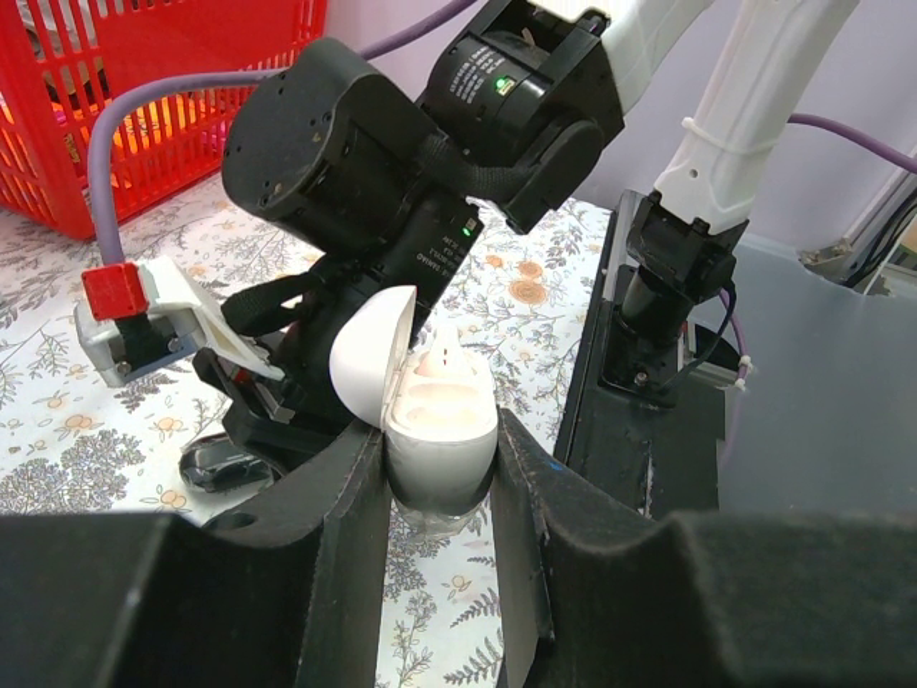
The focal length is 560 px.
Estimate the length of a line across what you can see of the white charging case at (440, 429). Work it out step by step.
True size ≈ 5.1 cm
Edges: (368, 300), (480, 499)
Size in pixels = √((480 - 368)² + (499 - 300)²) = 228 px
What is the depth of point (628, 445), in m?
0.45
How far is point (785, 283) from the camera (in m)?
0.68
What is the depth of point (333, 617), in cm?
7.1
